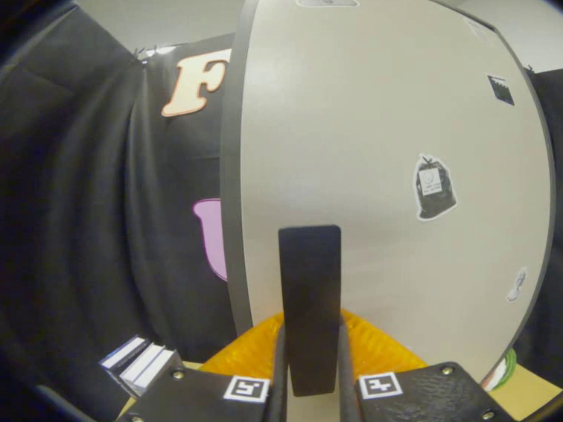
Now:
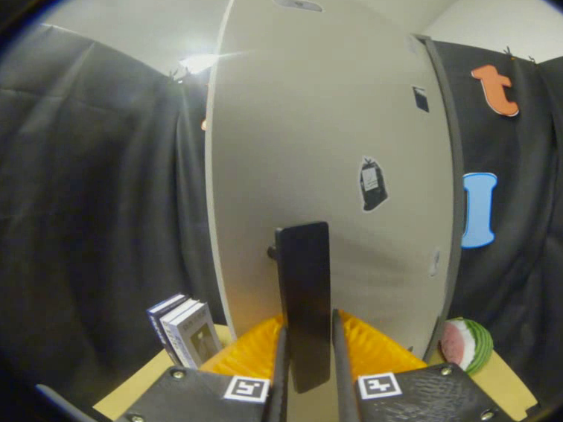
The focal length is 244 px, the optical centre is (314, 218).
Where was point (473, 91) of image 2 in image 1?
hidden
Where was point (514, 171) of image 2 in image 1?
hidden
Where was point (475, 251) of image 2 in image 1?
hidden
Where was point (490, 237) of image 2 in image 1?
hidden
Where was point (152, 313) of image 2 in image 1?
[108, 367]
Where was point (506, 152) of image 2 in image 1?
hidden
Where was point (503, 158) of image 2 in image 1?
hidden
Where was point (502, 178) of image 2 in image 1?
hidden
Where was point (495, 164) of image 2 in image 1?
hidden
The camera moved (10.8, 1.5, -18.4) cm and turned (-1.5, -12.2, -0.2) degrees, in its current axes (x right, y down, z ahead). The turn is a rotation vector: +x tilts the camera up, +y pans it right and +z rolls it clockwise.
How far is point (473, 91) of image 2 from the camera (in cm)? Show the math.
Same point in image 1: hidden, so can't triangulate
Depth by eye ≈ 60.8 cm
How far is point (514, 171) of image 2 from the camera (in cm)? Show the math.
Same point in image 1: hidden, so can't triangulate
Depth by eye ≈ 63.0 cm
